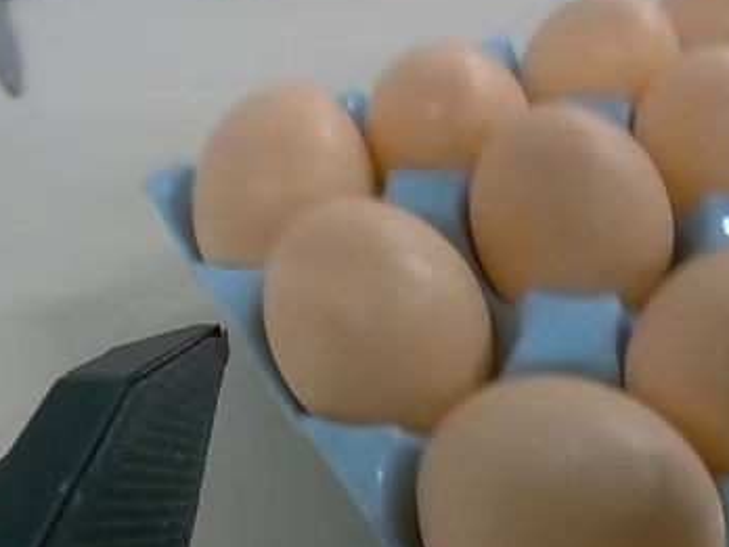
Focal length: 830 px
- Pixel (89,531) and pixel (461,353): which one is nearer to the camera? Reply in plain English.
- Pixel (89,531) is closer.
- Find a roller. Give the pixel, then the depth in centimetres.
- I don't see any roller in this image.
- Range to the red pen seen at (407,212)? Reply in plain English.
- I don't see the red pen anywhere in the frame.
